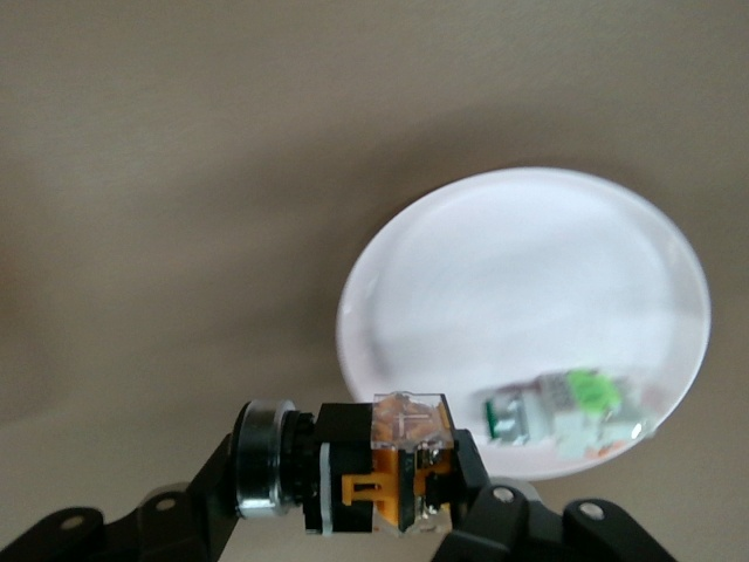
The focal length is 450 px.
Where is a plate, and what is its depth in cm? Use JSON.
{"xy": [519, 274], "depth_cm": 23.4}
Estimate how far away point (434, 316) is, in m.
0.250
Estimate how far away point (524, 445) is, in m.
0.269
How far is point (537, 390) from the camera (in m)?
0.255
